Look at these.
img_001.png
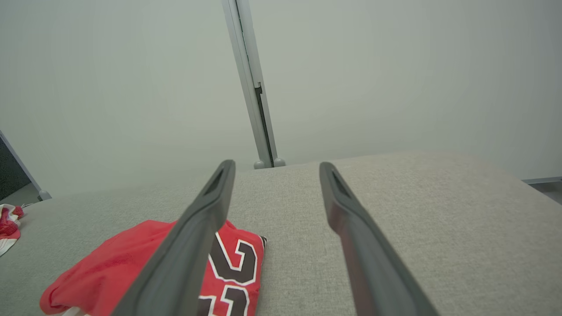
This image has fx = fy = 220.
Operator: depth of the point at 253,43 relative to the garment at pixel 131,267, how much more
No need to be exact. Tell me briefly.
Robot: Just about 39 centimeters.
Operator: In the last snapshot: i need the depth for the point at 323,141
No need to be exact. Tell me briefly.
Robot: About 69 centimeters.
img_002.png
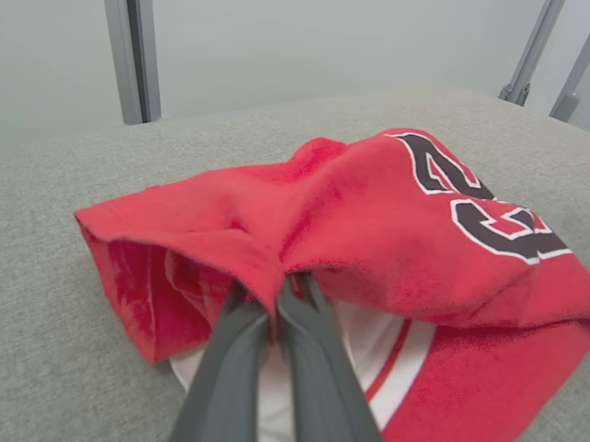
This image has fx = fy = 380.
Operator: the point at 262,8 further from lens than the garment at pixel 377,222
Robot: Yes.
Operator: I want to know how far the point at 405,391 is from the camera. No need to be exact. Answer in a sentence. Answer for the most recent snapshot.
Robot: The depth is 14 centimeters.
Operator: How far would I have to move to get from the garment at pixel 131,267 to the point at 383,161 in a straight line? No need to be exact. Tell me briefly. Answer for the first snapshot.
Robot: Looks like 40 centimeters.
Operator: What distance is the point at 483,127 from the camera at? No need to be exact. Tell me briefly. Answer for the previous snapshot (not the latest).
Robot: About 63 centimeters.
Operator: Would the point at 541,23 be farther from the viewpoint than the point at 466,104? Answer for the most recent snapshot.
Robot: Yes.
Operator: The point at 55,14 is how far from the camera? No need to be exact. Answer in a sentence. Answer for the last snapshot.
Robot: It's about 48 centimeters away.
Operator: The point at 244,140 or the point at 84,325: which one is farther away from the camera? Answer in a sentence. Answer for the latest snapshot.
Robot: It's the point at 244,140.
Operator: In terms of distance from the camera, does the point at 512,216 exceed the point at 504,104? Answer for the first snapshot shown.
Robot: No.
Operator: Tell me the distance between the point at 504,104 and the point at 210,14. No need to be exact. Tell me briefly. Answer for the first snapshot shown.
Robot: Best guess: 87 centimeters.
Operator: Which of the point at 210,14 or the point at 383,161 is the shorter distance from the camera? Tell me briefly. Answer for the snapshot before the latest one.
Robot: Going with the point at 383,161.
